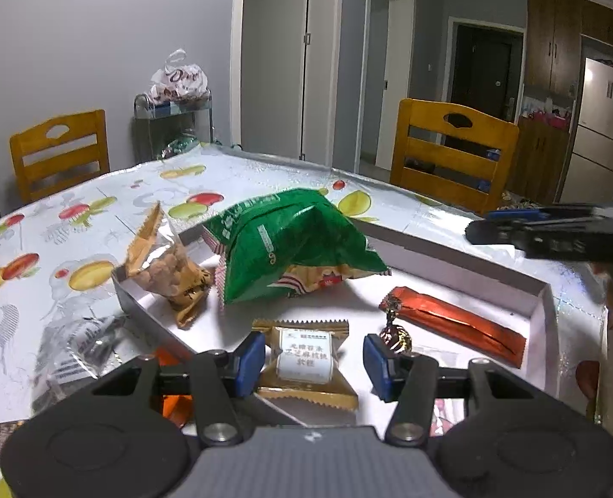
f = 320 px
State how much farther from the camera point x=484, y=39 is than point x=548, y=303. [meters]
2.52 meters.
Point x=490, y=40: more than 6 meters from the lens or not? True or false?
False.
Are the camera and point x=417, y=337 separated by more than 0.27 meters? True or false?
False.
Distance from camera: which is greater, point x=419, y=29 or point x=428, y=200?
Point x=419, y=29.
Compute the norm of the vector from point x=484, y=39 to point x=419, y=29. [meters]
0.91 meters.
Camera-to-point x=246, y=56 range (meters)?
2.38 meters.
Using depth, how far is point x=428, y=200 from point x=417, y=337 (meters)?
0.22 meters.
